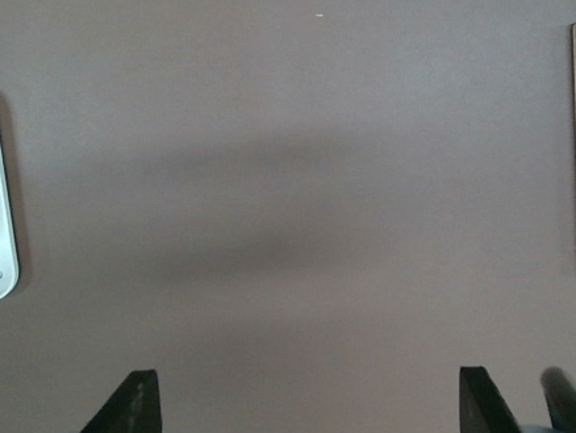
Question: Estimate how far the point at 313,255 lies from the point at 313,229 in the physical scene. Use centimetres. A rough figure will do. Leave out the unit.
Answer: 3

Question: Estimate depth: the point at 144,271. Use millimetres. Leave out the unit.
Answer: 537

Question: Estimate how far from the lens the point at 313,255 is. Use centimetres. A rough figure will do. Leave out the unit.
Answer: 51

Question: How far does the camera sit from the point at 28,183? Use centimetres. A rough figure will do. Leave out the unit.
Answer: 54

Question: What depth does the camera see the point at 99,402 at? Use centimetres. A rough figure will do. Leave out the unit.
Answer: 58

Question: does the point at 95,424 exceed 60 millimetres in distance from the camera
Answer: Yep

